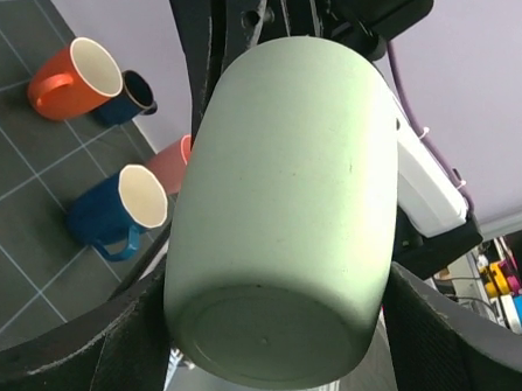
If you cut out the pink cup at x=169, y=161 and the orange cup at x=82, y=76 and pasted them in a row reversing their left-to-right order, which would be leftmost, the orange cup at x=82, y=76 or the pink cup at x=169, y=161? The pink cup.
Asked which side of the pink cup at x=169, y=161 the orange cup at x=82, y=76 is on, which answer would be the truth, left or right? Left.
If the left half of the photo were blacked out, could you still see the dark blue mug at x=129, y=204? No.
